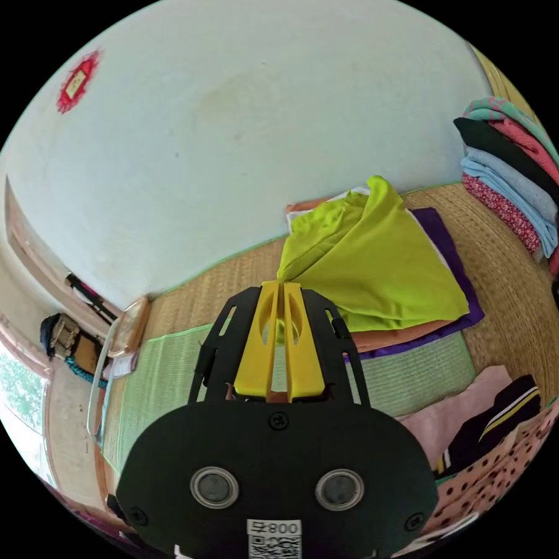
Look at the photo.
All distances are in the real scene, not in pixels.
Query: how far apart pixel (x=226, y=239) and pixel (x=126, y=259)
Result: About 24 inches
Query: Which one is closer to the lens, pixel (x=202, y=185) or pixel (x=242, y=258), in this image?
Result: Pixel (x=202, y=185)
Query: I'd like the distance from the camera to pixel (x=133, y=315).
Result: About 36 inches
